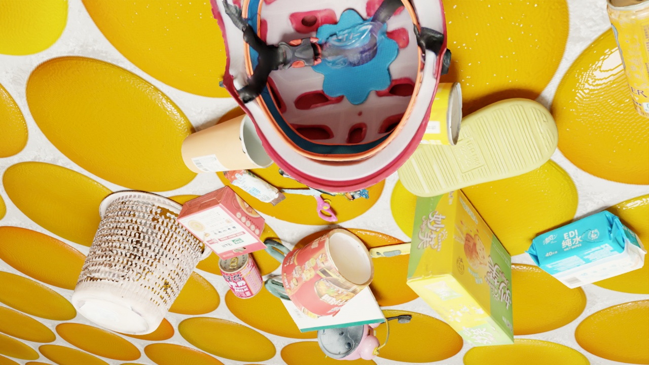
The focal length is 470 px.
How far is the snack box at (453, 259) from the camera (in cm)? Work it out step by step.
Edge pixels: (461, 192), (462, 338)
True size ≈ 22.0 cm
Apparent size = sqrt((462 - 461)^2 + (338 - 192)^2) = 146 px
Depth = focal length * true size / apparent size = 470 * 22.0 / 146 = 70.8 cm
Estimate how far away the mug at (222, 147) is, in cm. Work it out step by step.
Edge pixels: (186, 166), (259, 139)
True size ≈ 11.0 cm
Apparent size = sqrt((259 - 186)^2 + (166 - 139)^2) = 78 px
Depth = focal length * true size / apparent size = 470 * 11.0 / 78 = 66.3 cm
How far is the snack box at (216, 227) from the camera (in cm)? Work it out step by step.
Edge pixels: (197, 197), (257, 250)
True size ≈ 14.2 cm
Apparent size = sqrt((257 - 197)^2 + (250 - 197)^2) = 80 px
Depth = focal length * true size / apparent size = 470 * 14.2 / 80 = 83.4 cm
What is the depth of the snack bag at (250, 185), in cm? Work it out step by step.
Edge pixels: (227, 171), (279, 202)
True size ≈ 9.8 cm
Apparent size = sqrt((279 - 227)^2 + (202 - 171)^2) = 61 px
Depth = focal length * true size / apparent size = 470 * 9.8 / 61 = 75.5 cm
